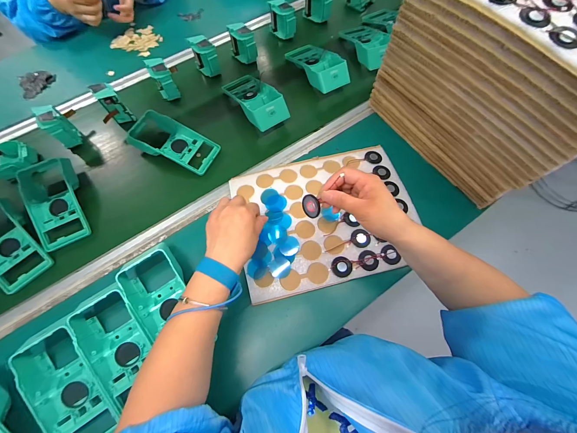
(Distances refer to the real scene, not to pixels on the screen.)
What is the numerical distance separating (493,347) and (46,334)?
579 mm

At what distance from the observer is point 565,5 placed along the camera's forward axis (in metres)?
0.297

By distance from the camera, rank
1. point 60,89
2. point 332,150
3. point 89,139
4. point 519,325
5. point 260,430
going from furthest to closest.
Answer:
point 60,89
point 89,139
point 332,150
point 519,325
point 260,430

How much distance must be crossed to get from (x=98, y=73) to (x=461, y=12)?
0.816m

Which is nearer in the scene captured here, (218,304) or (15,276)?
(218,304)

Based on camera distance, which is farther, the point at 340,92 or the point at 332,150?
the point at 340,92

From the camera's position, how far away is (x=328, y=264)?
426mm

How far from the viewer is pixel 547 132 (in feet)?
1.075

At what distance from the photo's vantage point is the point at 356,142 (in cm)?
54.2

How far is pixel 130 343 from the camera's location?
1.260 feet

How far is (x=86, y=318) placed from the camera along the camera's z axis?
1.330ft

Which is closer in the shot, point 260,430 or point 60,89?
point 260,430

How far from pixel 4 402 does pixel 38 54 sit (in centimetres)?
85.1

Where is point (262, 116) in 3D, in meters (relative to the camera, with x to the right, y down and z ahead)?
(-0.055, -0.210, 0.534)

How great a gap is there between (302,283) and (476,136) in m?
0.363

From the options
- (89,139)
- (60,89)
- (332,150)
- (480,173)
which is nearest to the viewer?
(480,173)

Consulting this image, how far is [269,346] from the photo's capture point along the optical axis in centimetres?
40.6

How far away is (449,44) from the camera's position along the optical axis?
0.364 meters

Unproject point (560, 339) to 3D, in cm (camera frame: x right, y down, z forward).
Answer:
(27.9, 12.6, 26.1)

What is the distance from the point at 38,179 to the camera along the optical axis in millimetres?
530

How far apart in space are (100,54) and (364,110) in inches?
29.02

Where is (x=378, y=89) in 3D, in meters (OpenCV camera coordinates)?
(0.188, -0.266, 0.532)

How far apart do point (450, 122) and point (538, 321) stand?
0.312 metres
